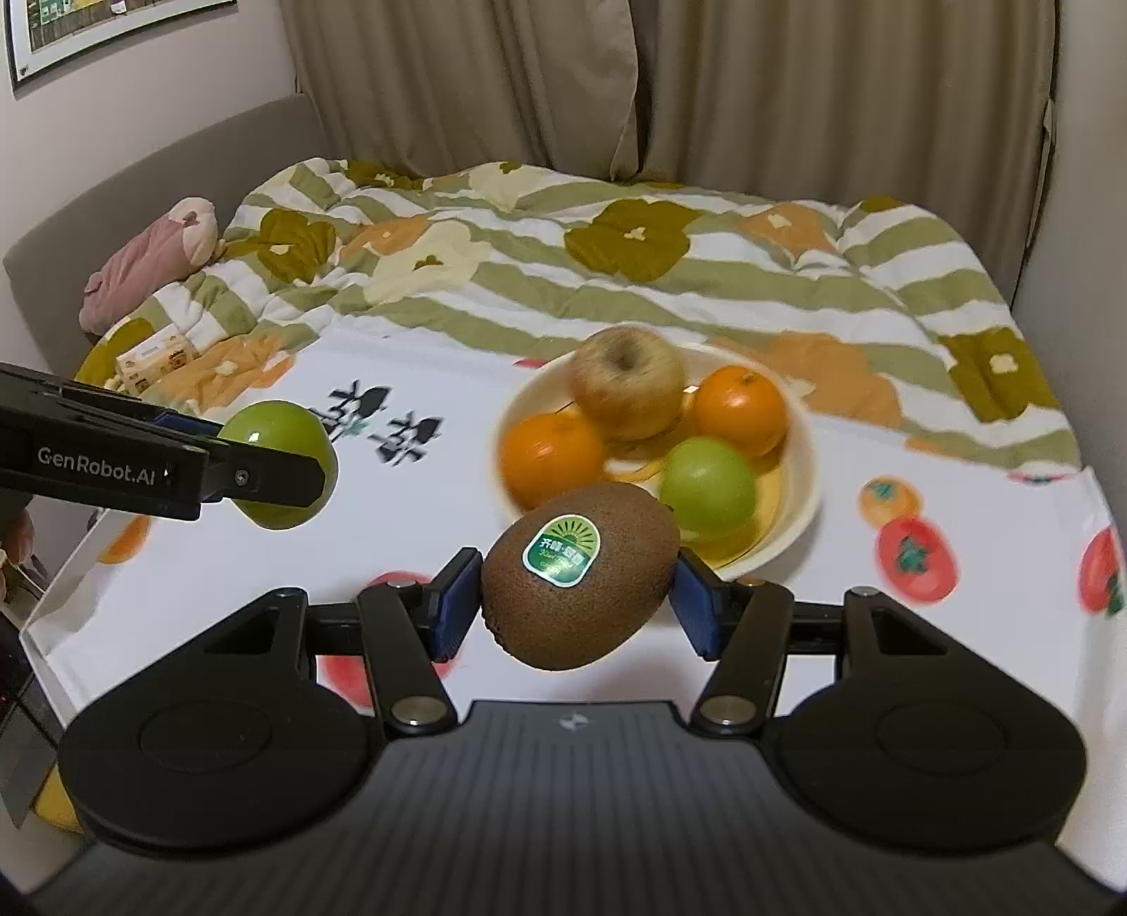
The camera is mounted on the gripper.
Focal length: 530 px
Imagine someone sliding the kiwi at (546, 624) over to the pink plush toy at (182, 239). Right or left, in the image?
left
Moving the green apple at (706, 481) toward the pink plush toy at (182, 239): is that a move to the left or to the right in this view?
left
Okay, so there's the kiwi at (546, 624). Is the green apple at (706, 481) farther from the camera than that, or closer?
farther
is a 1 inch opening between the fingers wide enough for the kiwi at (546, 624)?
No.
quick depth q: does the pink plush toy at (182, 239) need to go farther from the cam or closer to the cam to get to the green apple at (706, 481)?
closer
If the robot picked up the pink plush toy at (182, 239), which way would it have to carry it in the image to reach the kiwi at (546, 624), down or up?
down
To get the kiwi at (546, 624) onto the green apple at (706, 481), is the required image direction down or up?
up
